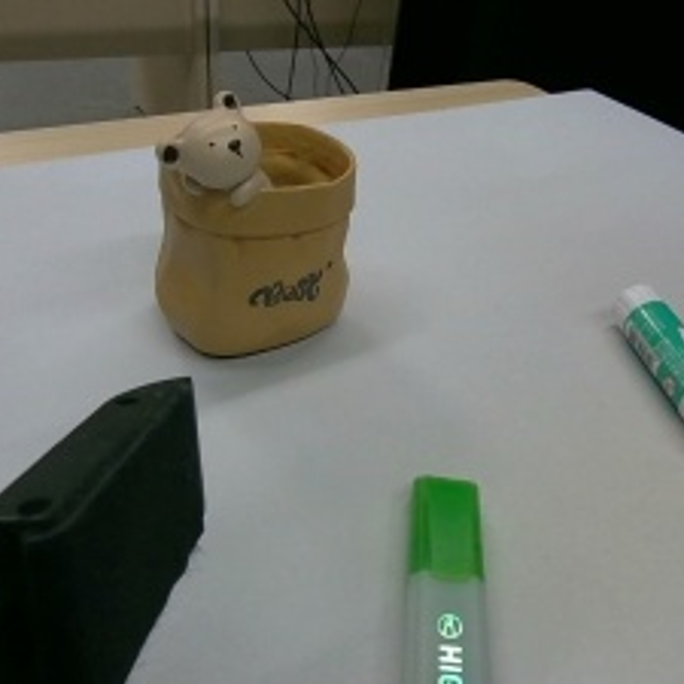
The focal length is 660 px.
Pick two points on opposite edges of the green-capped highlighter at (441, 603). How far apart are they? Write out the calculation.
True size ≈ 2.2 cm
Opposite edges: (408, 603), (481, 603)
Size in pixels = 481 - 408 = 73 px
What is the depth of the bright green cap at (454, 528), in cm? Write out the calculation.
True size ≈ 2.1 cm
Opposite edges: (414, 528), (478, 528)
Size in pixels = 478 - 414 = 64 px
Distance = focal length · true size / size in pixels = 660 · 2.1 / 64 = 21.7 cm
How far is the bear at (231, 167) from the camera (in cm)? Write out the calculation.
True size ≈ 3.1 cm
Opposite edges: (191, 122), (254, 192)
Size in pixels = √((254 - 191)² + (192 - 122)²) = 94 px
Distance = focal length · true size / size in pixels = 660 · 3.1 / 94 = 21.8 cm
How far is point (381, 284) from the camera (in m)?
0.34
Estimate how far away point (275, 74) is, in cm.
215.3
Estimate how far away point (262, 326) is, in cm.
27.5
